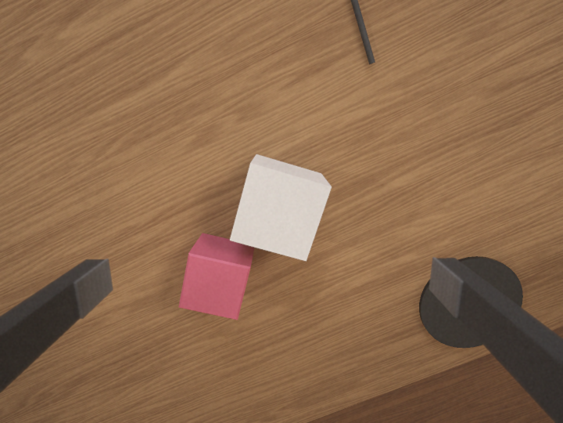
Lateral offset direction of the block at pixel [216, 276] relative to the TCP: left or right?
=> Looks like left.
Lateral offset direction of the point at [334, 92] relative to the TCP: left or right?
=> Looks like right.
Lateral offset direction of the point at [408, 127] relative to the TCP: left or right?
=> Looks like right.
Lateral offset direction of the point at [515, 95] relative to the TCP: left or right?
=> Looks like right.
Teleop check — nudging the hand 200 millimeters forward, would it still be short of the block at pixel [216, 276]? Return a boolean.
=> False
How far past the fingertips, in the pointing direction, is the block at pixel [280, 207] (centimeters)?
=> 10.5 centimeters ahead.
